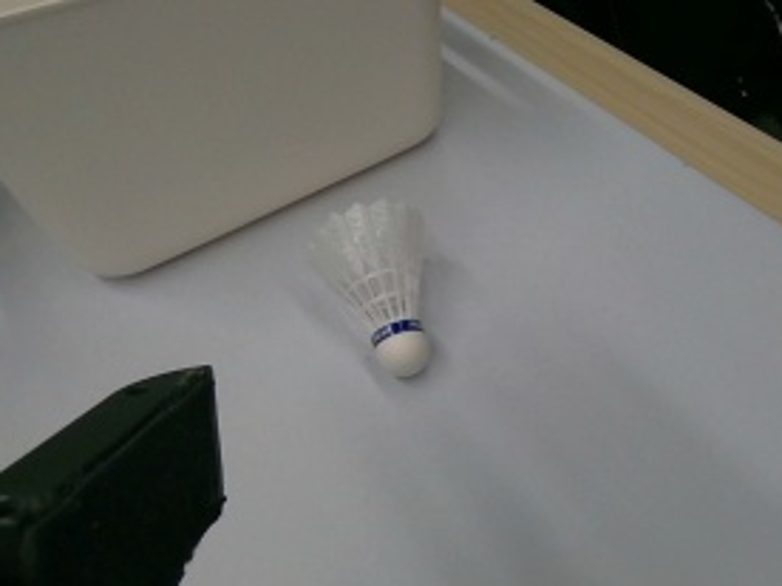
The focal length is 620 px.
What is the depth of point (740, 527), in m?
0.251
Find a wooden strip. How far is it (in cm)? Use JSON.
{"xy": [766, 171], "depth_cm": 42.0}
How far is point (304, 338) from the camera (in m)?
0.319
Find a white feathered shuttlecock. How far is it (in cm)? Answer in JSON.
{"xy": [381, 284], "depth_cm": 29.2}
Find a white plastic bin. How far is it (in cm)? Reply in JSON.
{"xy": [168, 114], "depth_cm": 28.8}
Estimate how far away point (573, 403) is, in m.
0.291
